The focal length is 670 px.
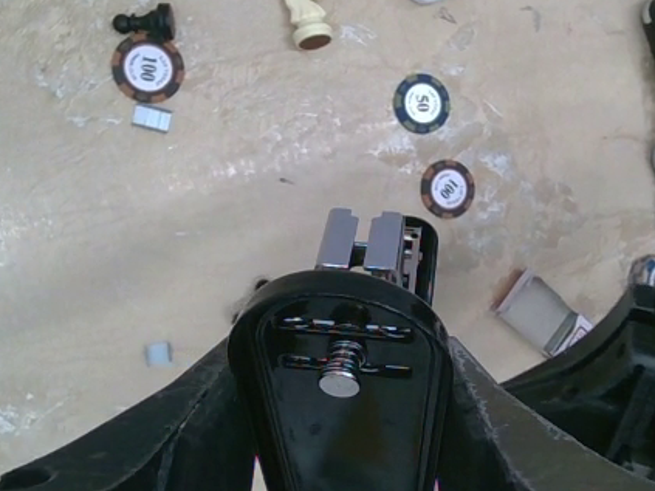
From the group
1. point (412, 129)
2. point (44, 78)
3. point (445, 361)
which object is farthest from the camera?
point (412, 129)

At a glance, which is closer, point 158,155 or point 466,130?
point 158,155

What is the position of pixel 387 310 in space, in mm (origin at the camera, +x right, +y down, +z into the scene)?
(10, 10, 107)

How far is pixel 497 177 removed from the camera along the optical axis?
46.0 centimetres

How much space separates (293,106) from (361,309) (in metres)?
0.324

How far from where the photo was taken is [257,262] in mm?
415

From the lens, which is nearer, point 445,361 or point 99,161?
point 445,361

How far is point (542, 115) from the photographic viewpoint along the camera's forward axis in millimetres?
468

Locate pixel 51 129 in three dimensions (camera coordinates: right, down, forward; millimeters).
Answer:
(-151, -64, 379)

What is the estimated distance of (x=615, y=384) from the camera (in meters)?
0.255

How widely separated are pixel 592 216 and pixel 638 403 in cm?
25.8

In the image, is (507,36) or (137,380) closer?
(137,380)

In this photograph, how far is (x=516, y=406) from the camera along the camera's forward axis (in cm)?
9.8

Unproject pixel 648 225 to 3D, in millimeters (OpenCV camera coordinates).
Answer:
(251, -16, 500)

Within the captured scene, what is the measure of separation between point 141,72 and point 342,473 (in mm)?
313

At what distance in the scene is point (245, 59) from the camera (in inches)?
15.99

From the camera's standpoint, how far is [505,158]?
460mm

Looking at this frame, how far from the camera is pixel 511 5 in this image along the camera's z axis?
456mm

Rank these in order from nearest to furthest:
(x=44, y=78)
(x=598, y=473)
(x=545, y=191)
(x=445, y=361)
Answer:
1. (x=598, y=473)
2. (x=445, y=361)
3. (x=44, y=78)
4. (x=545, y=191)

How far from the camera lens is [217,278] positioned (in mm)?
409

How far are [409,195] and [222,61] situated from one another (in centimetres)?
14.6

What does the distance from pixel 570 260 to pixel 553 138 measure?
0.091 meters

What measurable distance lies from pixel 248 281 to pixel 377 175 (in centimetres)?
10.7
